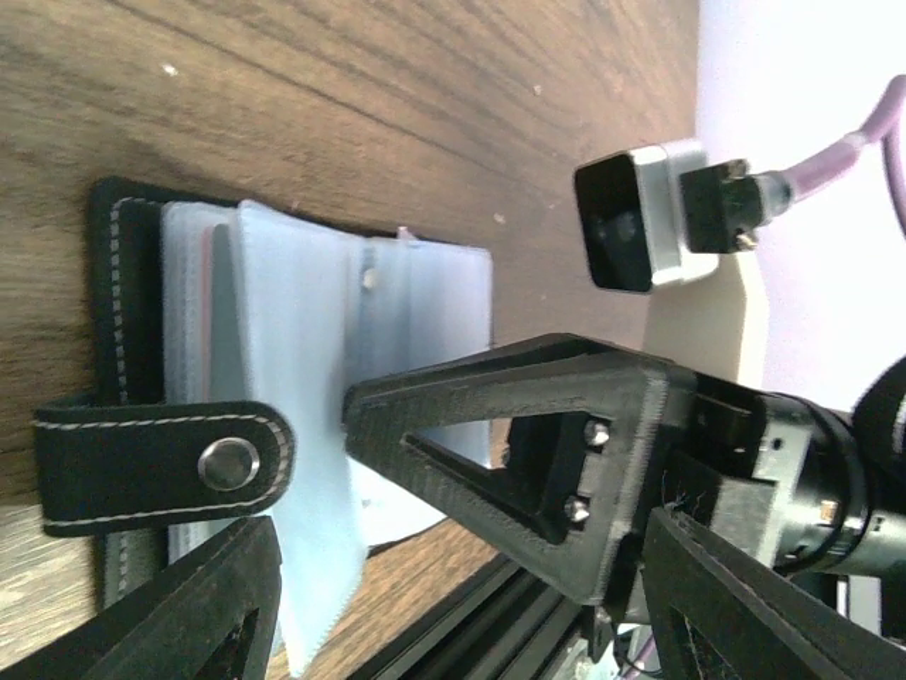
Suppose a hand presses on the camera-view left side of the round snap and shoves it sideways; will the round snap go toward the gripper or away from the gripper?
Answer:
toward the gripper
If the robot turned its wrist camera as little as possible so that the round snap ended up dead centre, would it turn right or left?
Answer:
left
